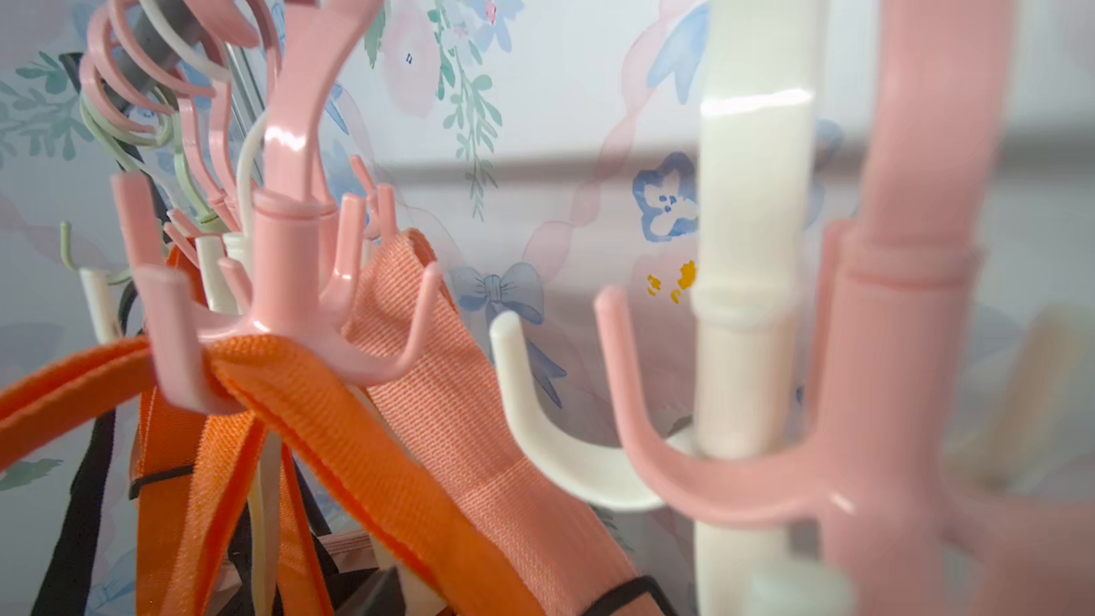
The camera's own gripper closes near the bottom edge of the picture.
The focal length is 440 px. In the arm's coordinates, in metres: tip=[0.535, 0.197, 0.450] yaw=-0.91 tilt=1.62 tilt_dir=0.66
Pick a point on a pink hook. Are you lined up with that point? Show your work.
Pink hook: at (292, 276)
Going straight down, the gripper lands at: (579, 595)
Gap right in the image ~ -0.053 m
Gap up in the image ~ 0.023 m
Image right, in the arm's axes = (cos(yaw), sin(yaw)) = (cos(-0.91), sin(-0.91)) = (0.614, -0.790)
Image up, in the arm's axes = (-sin(yaw), cos(yaw)) = (0.790, 0.614)
Move = gap right * image right + gap up * image up = -0.053 * (0.614, -0.790) + 0.023 * (0.790, 0.614) = (-0.014, 0.056) m
Goal = tip + move = (0.535, 0.197) + (-0.014, 0.056) = (0.521, 0.253) m
Distance to move = sqrt((-0.014)**2 + 0.056**2) = 0.058 m
Lined up (within 0.02 m)? 0.058 >= 0.02, so no
